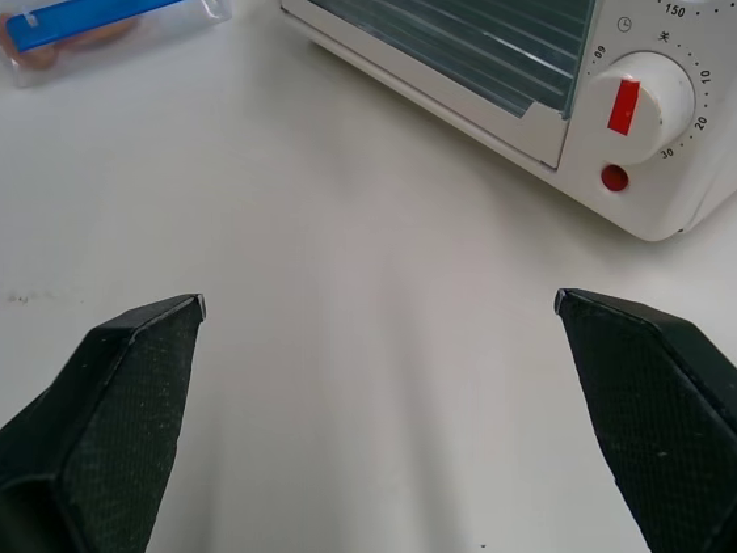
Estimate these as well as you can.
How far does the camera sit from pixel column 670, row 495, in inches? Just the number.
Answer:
2.7
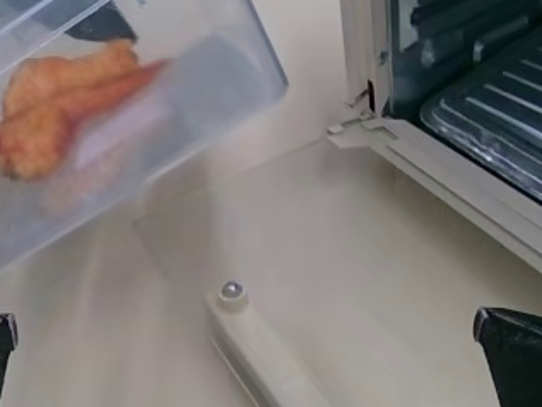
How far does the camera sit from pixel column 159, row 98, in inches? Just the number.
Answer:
12.7
